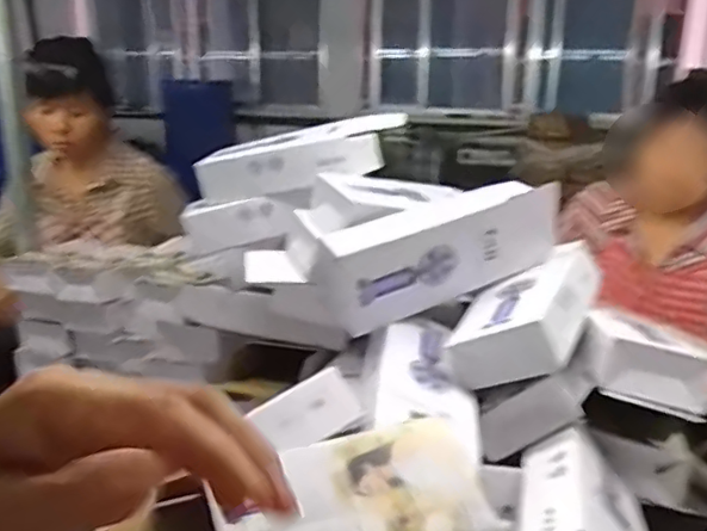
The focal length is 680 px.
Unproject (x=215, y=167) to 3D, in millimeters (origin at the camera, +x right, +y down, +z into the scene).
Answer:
(-166, -117, 812)

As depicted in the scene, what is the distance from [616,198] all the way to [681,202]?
113 millimetres

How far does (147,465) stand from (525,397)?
1.595 ft

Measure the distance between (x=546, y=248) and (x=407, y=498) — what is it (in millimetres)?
373

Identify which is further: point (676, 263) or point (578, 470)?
point (676, 263)

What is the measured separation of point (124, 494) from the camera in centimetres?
20.4

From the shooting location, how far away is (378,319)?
686 millimetres

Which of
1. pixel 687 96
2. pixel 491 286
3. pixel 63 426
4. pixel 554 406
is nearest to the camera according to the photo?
pixel 63 426

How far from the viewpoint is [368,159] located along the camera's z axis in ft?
2.550

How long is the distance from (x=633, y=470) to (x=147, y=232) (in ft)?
3.400

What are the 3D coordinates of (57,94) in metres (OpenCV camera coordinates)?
(-0.537, -0.310, 1.229)

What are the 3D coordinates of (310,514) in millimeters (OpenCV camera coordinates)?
(-29, 166, 449)

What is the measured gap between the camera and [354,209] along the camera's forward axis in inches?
26.78

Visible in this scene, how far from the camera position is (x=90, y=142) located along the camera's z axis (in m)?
1.265

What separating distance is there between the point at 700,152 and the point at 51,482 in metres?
1.250

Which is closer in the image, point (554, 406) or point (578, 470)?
point (578, 470)

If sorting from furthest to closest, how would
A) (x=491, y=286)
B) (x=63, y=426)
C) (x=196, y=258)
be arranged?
1. (x=196, y=258)
2. (x=491, y=286)
3. (x=63, y=426)

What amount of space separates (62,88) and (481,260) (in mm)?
888

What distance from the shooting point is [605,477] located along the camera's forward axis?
23.41 inches

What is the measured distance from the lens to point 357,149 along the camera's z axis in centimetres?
77.0

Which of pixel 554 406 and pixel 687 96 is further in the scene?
pixel 687 96

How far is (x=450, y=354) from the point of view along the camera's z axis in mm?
651

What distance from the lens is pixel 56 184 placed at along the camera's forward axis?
132.1 cm
